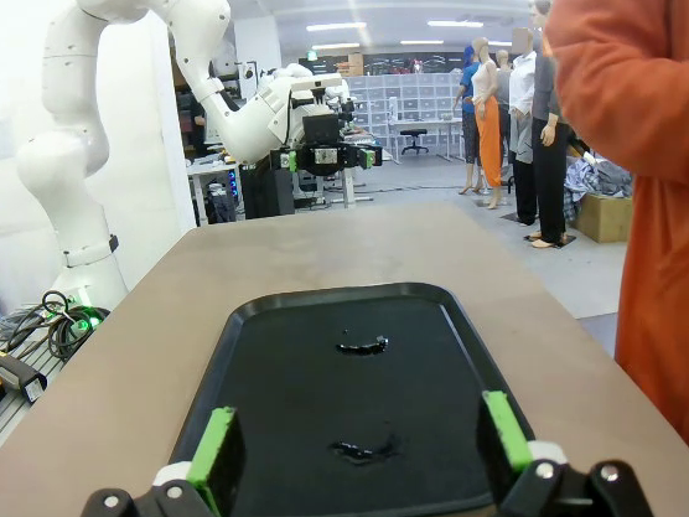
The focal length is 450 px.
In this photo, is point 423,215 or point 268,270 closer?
point 268,270

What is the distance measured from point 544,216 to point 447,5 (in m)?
3.485

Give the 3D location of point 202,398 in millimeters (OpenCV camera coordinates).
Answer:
(-118, 118, 354)

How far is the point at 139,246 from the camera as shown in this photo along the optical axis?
1.891m

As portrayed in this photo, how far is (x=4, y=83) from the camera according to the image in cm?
157.3

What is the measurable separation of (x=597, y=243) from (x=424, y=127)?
3143mm

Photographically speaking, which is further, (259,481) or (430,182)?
(430,182)

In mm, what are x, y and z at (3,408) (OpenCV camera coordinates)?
(-534, 235, 538)

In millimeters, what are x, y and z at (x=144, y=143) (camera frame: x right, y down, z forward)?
(-845, -497, 1754)

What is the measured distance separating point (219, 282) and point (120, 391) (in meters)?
0.278

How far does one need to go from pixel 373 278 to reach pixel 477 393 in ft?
0.956

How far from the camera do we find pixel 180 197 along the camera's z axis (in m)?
1.917

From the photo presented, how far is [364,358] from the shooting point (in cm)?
40.9

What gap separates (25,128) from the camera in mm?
1667

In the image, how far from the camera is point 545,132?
8.980ft

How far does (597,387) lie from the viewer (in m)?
0.318

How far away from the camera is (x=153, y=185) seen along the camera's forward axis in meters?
1.815

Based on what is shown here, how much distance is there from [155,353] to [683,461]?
19.66 inches

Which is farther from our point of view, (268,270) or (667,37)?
(268,270)

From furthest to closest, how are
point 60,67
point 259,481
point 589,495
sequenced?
point 60,67, point 259,481, point 589,495

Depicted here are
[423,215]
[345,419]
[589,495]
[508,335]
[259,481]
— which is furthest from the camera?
[423,215]

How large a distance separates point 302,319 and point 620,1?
0.456m

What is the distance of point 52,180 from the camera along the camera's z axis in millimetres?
656
